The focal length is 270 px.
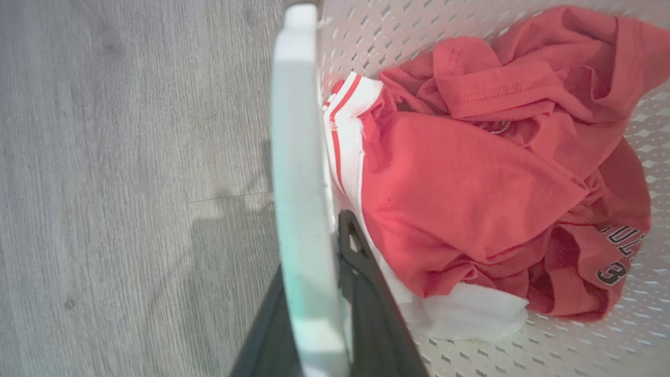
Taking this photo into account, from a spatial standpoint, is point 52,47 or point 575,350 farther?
point 52,47

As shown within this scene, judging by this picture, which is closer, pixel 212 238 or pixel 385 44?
pixel 385 44

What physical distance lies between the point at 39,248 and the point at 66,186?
64mm

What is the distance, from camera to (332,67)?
0.147 meters

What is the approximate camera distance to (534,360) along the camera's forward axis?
0.153m

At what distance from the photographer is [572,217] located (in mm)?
176

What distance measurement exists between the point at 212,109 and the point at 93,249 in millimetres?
176

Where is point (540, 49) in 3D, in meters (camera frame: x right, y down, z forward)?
(0.121, -0.082, 0.151)

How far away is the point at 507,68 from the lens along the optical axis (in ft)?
0.482

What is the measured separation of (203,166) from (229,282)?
0.383 ft

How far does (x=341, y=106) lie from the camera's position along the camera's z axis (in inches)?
6.12

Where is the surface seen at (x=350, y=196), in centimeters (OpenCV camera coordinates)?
(0.9, 0.4, 15.0)

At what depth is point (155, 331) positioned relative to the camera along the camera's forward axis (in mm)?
257

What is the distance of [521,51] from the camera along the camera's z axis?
0.519 ft

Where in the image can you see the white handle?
(296,158)

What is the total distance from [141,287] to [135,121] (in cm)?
16.1

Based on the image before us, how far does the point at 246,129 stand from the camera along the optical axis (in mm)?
271
